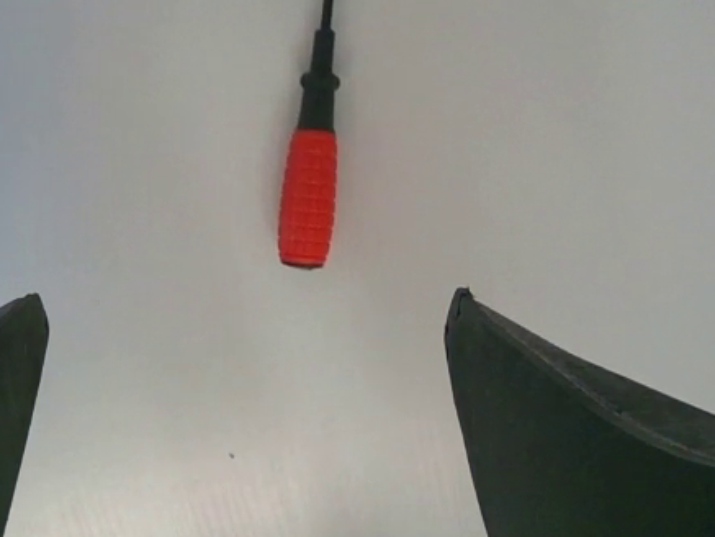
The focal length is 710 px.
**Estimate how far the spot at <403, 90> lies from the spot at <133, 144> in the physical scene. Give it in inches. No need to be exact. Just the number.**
5

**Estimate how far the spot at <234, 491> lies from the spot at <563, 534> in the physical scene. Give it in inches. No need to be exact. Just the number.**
10

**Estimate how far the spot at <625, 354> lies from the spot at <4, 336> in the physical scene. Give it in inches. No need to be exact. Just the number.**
11

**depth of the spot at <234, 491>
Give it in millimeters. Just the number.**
324

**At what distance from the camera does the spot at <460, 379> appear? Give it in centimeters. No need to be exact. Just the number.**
14

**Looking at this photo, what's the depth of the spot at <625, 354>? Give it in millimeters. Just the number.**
332

